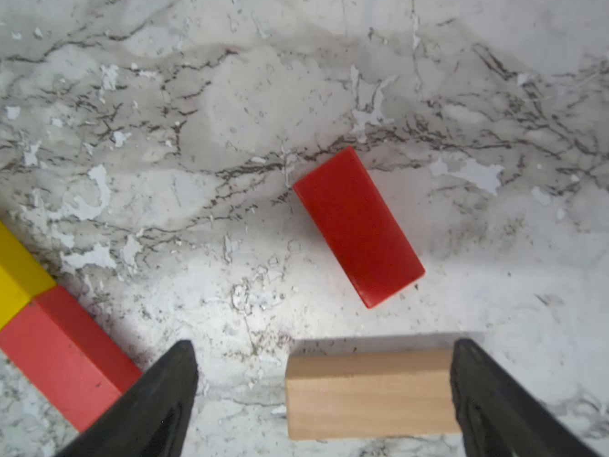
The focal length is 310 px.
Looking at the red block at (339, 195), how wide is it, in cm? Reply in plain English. I'd estimate 2.8 cm.
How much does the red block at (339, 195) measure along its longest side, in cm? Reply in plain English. I make the red block at (339, 195) about 6.0 cm.
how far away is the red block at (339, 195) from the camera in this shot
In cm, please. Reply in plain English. Depth: 12.7 cm.
